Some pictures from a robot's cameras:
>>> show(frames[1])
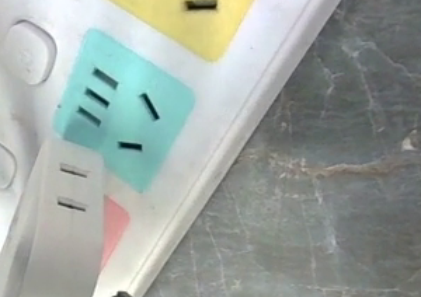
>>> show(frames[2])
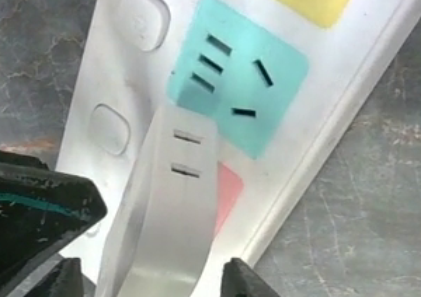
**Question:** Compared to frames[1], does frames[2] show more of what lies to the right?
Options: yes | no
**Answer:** no

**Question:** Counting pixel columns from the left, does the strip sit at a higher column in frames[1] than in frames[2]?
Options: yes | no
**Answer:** no

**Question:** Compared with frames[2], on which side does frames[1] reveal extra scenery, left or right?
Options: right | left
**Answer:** right

